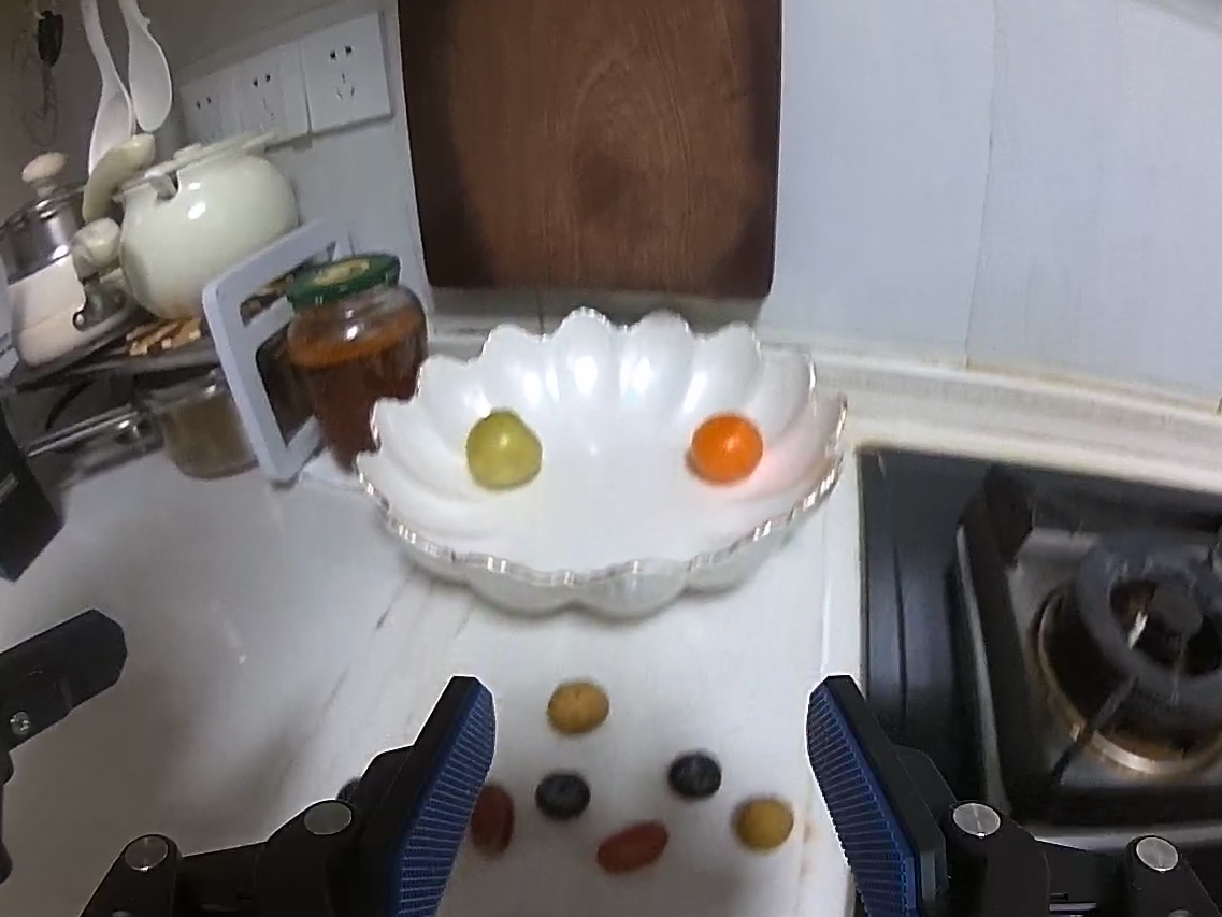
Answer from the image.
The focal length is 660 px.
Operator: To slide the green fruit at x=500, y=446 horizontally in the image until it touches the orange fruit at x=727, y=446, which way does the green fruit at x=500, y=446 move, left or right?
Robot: Right.
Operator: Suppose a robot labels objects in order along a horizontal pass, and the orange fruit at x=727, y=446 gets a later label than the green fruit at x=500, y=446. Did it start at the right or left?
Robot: Left.
